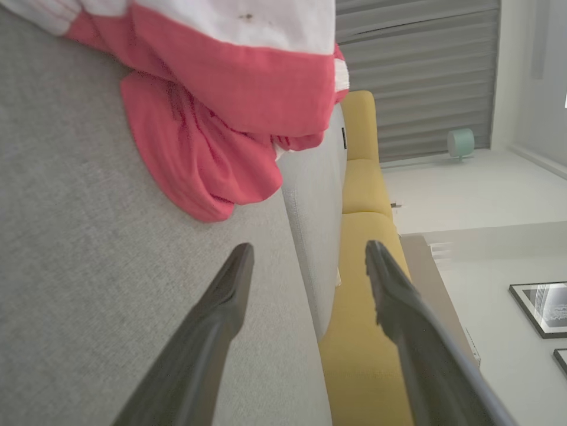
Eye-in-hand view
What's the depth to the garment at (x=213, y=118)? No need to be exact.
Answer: 18 centimeters.
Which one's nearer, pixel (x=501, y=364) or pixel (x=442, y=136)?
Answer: Pixel (x=501, y=364).
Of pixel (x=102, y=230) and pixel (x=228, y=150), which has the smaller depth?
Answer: Pixel (x=102, y=230).
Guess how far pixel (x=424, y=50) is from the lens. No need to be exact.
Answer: 320 centimeters.
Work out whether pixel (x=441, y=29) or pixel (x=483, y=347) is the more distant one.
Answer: Pixel (x=441, y=29).
